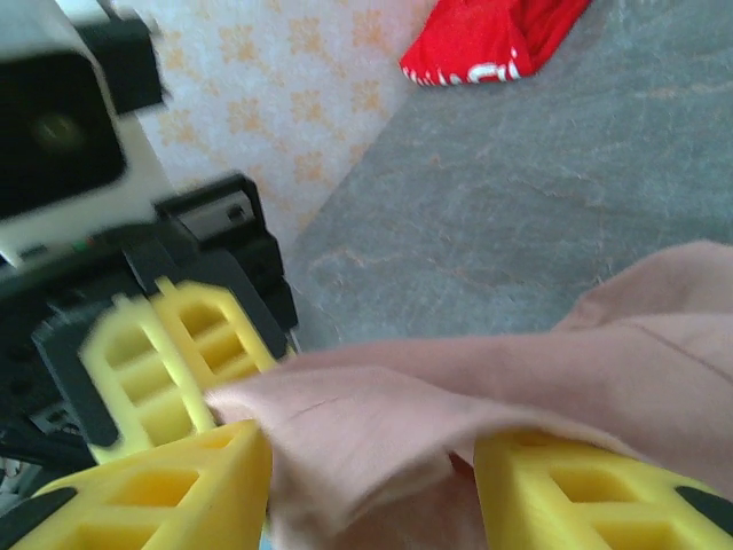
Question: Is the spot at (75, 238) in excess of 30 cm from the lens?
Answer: No

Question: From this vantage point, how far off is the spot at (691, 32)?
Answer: 34.7 cm

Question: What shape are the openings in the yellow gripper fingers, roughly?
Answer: Roughly rectangular

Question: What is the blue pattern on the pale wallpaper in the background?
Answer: The pattern on the wallpaper is not blue; it is a yellow-orange colour.

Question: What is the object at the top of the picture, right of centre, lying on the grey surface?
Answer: It is a bunched-up piece of red fabric with some white markings.

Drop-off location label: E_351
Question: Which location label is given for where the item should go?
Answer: E_351

